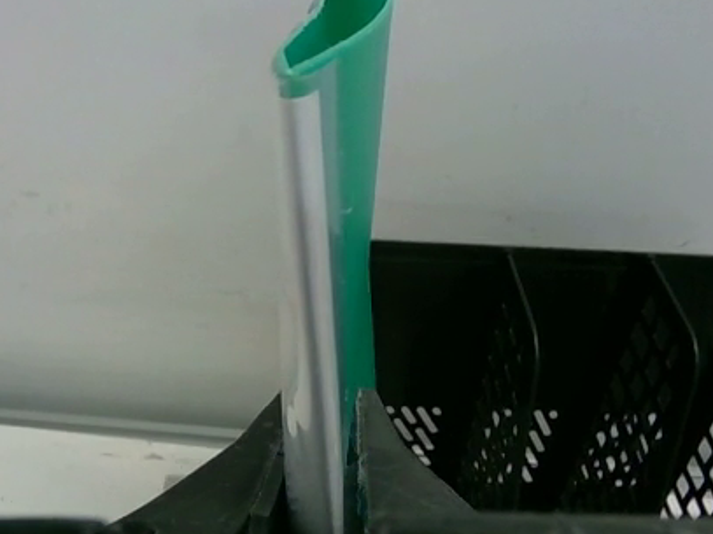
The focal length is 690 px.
- How far away does the surface at column 578, row 139 sit from the point where this was shot, in cm? Just the number.
= 46.6
- I'd like the distance from the camera to the surface at column 193, row 14. (Unit: cm) Just the number.
= 43.5
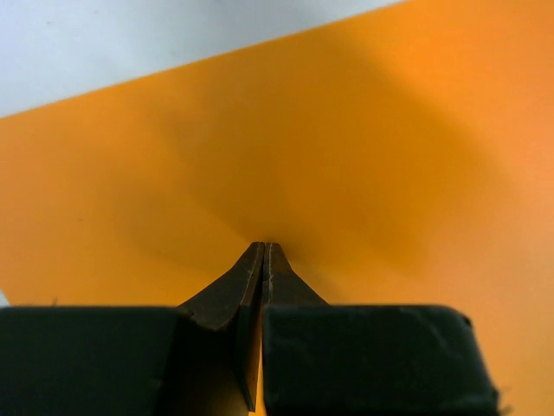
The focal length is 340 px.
- How far away does the surface at column 307, row 289 sit from the point where this was shot, in cm? Just the number.
= 9.2
- I'd like the distance from the camera to the surface at column 410, row 399. (Unit: cm) Just the number.
= 2.9
